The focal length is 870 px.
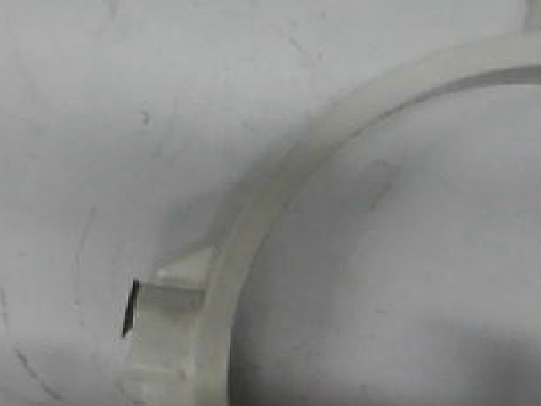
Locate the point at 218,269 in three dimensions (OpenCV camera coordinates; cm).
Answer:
(-1.0, 1.2, 16.0)

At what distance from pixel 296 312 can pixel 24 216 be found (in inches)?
2.23

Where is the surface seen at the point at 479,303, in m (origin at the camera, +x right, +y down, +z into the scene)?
(0.041, 0.020, 0.172)

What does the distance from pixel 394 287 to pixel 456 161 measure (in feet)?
0.09

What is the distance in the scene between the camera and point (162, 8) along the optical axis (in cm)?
17.3

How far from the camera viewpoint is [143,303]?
0.17 m

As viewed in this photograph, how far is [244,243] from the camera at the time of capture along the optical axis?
0.531 ft

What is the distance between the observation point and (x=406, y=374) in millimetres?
171

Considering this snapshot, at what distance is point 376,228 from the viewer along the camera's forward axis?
0.564 feet

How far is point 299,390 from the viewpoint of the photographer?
17.0 cm

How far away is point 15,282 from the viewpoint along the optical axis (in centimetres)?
17.0

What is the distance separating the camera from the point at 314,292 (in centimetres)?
17.1

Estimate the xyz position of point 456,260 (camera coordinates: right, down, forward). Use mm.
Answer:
(37, 11, 172)

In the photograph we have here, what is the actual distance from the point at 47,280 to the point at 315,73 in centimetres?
6.6

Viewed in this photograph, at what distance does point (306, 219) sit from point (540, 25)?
0.06 meters

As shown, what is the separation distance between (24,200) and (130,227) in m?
0.02

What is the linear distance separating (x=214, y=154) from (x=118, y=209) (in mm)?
22

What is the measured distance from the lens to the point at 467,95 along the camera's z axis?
0.570 ft
